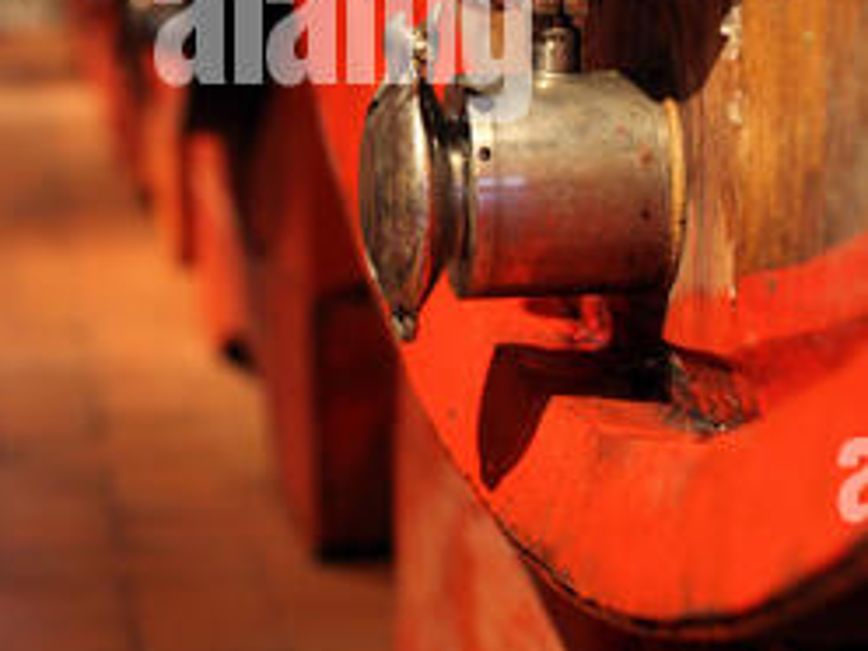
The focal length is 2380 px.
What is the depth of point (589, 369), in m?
0.892
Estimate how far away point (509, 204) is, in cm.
83.2
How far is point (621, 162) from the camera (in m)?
0.847
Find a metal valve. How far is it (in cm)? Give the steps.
Pixel: (519, 180)
Edge pixels: (362, 201), (680, 159)
Apparent size = sqrt((680 - 362)^2 + (201 - 159)^2) = 321 px
Physical size: about 11.4 cm
Distance = focal length * physical size / apparent size = 2380 * 11.4 / 321 = 84.5 cm
